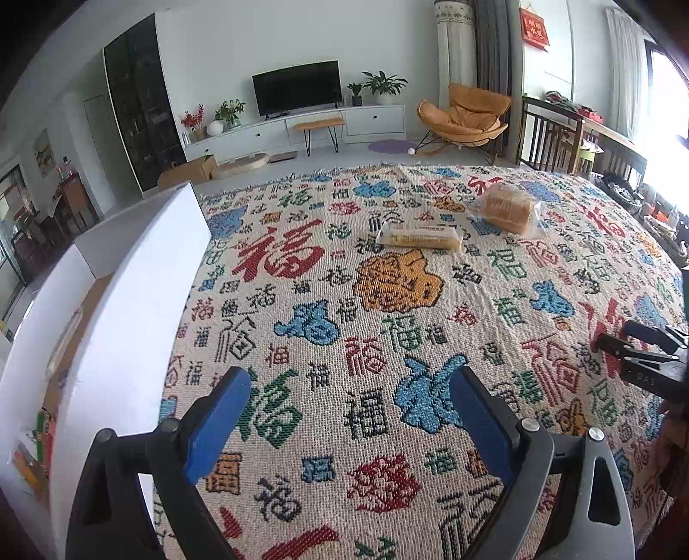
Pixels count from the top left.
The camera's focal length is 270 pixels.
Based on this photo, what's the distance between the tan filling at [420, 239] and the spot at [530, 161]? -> 93.9 inches
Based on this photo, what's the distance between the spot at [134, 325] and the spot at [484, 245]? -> 15.9 inches
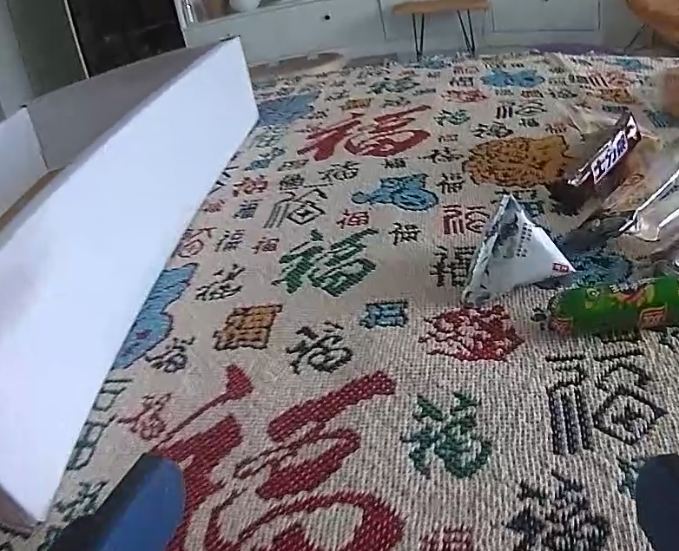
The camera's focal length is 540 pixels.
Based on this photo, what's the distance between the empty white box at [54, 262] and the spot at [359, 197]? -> 8.7 inches
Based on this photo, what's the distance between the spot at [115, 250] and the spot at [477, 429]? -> 8.9 inches
